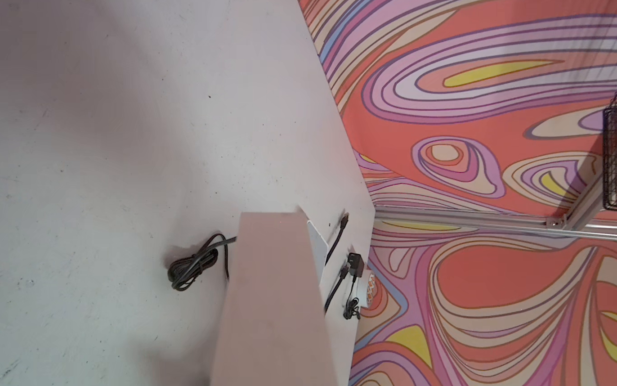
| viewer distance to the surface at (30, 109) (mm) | 146 |
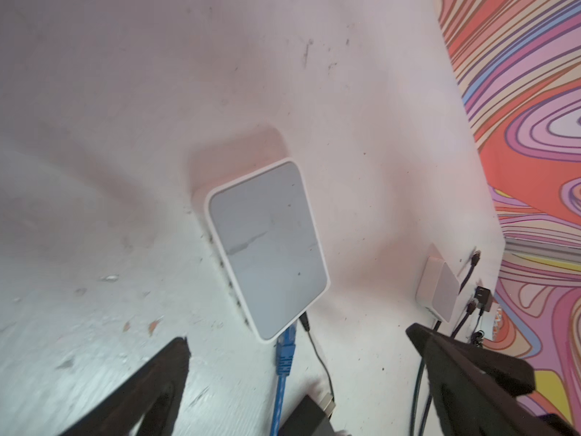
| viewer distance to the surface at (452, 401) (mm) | 76 |
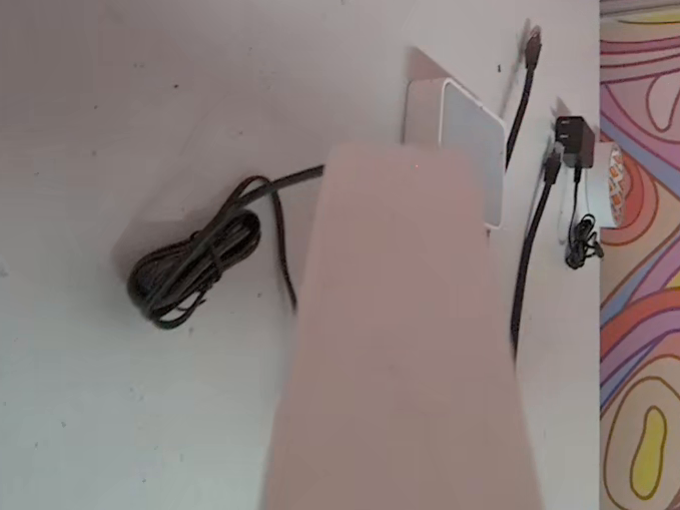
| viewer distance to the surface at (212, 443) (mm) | 259 |
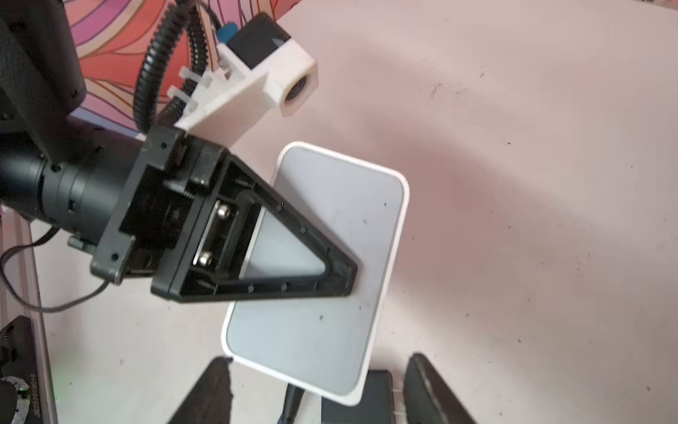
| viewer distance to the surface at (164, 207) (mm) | 159 |
